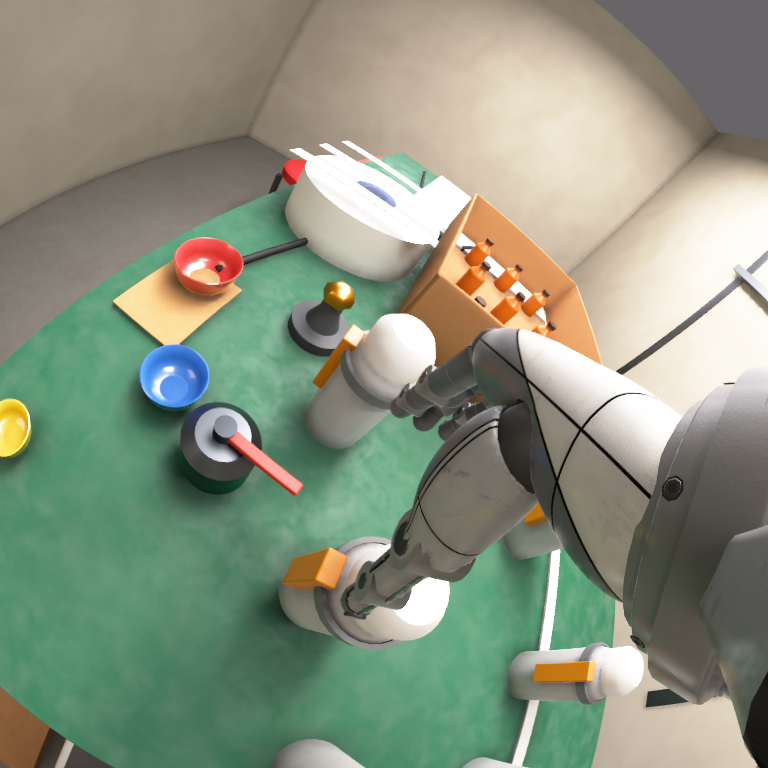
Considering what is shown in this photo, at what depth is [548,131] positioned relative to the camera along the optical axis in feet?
6.10

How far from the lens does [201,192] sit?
5.777ft

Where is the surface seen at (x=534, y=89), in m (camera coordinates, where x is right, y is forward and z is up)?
(1.066, 1.677, 2.085)

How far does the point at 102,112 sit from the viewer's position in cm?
103.1

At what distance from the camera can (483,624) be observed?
43.2cm

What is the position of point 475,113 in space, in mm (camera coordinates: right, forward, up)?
(669, 1950, 1978)

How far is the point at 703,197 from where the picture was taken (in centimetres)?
127.0

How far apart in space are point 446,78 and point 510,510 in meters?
2.88

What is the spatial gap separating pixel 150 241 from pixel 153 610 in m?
1.75

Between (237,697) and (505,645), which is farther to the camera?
(505,645)

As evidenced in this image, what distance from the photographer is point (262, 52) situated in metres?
1.69

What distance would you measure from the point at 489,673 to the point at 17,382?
0.77 m

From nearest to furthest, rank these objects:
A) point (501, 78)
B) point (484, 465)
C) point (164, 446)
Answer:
1. point (484, 465)
2. point (164, 446)
3. point (501, 78)

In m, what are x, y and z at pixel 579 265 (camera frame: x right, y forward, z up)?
(1.590, 2.415, 0.964)

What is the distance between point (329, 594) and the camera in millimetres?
231

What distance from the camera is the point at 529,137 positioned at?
1.94 meters

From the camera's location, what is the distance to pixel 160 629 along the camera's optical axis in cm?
24.0

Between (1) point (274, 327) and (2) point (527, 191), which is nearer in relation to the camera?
(1) point (274, 327)

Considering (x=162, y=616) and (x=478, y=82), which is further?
(x=478, y=82)

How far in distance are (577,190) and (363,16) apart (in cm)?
214.6

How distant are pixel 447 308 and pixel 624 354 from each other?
1429mm

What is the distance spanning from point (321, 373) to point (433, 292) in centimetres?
24.3

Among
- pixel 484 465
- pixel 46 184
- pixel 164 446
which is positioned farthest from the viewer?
pixel 46 184
